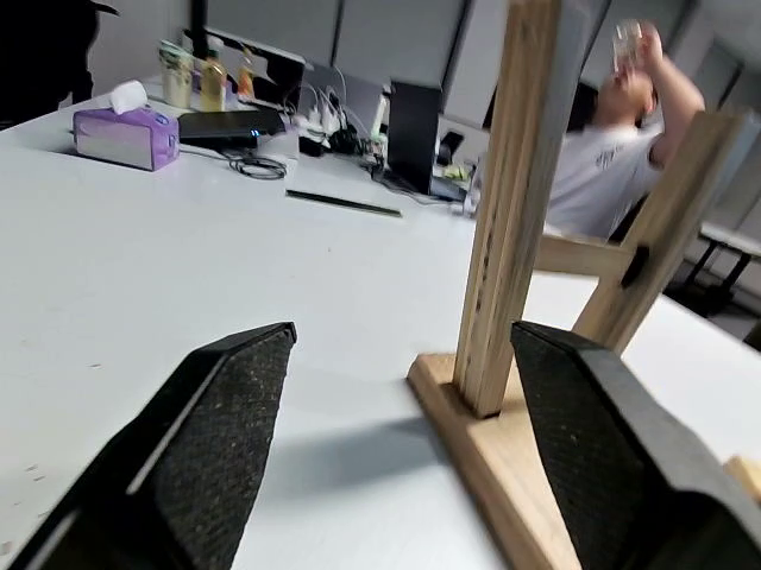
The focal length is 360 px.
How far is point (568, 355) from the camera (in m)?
0.072
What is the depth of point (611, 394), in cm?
6.1
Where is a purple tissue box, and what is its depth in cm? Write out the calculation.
Location: (140, 137)
Edge pixels: (126, 112), (126, 164)
Apparent size = 164 - 112 = 52 px
Real size ≈ 6.7 cm
Distance = focal length · real size / apparent size = 360 · 6.7 / 52 = 46.4 cm
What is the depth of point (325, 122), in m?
1.294
